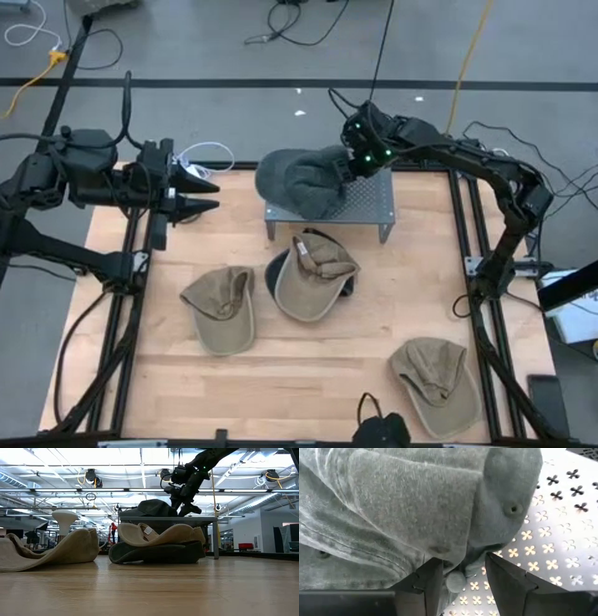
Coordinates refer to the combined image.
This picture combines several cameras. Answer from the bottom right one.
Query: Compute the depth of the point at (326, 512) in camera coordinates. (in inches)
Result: about 3.4in
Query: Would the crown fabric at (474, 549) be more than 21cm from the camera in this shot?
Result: no
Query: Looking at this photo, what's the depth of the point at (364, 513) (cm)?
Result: about 7.4cm
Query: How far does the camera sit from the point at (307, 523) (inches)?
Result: about 3.4in
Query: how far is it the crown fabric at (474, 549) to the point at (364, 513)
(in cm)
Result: about 6.5cm
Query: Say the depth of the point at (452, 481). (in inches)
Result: about 2.5in
